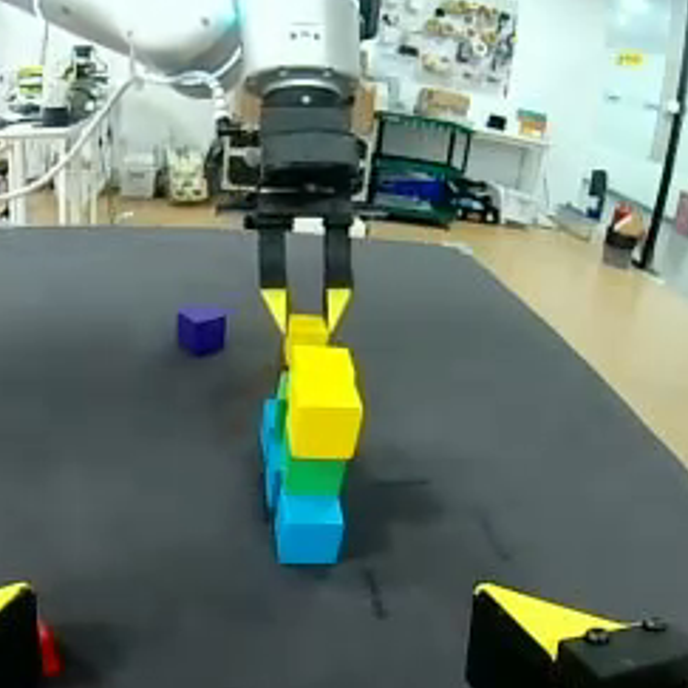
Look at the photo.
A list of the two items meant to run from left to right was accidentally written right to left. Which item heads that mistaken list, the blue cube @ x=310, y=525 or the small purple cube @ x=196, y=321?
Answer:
The blue cube.
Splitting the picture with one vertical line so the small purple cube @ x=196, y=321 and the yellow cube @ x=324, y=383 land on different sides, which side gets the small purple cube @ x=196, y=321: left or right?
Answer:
Left.
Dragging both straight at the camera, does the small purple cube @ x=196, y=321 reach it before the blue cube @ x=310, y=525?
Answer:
No.
